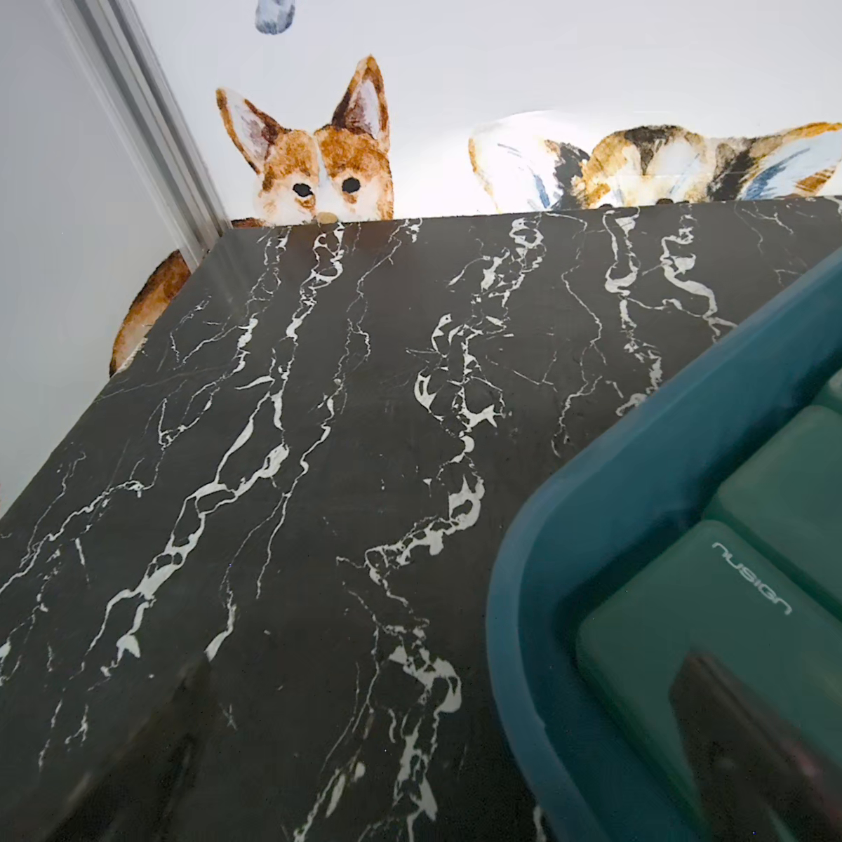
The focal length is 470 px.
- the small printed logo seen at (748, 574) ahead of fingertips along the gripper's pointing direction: 5.2 centimeters.
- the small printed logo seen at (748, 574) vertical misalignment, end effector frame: Down: 2.7 centimeters.
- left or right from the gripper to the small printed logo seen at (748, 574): Right.
